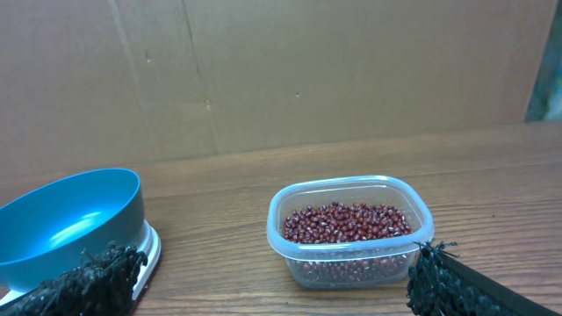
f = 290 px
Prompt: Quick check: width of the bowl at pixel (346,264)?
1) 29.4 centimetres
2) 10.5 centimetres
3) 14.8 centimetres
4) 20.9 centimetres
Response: 3

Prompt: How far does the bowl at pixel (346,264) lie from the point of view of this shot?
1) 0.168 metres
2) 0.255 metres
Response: 2

